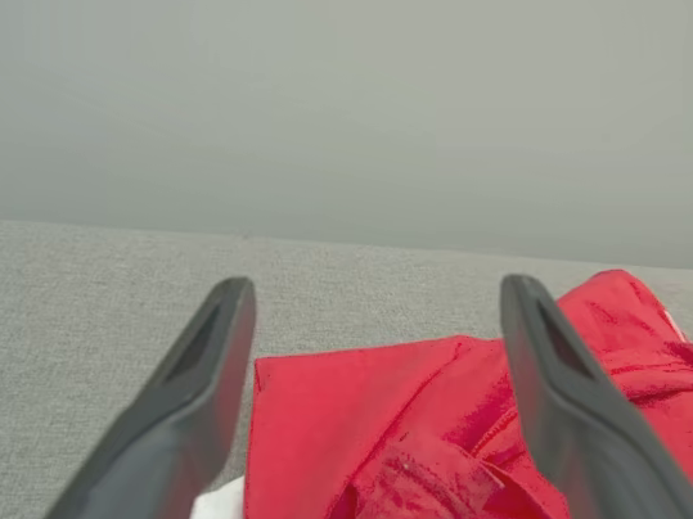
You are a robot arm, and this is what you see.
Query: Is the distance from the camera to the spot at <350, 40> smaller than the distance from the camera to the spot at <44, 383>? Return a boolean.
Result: false
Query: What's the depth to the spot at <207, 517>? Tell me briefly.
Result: Around 24.3 cm.
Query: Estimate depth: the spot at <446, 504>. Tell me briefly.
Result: Roughly 19.3 cm from the viewpoint.
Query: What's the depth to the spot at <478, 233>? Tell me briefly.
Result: Approximately 72.9 cm.
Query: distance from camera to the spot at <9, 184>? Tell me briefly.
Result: I'd say 66.8 cm.
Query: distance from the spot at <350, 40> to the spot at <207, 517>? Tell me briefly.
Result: ~48.4 cm
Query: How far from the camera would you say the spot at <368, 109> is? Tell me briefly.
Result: The spot at <368, 109> sits about 64.6 cm away.
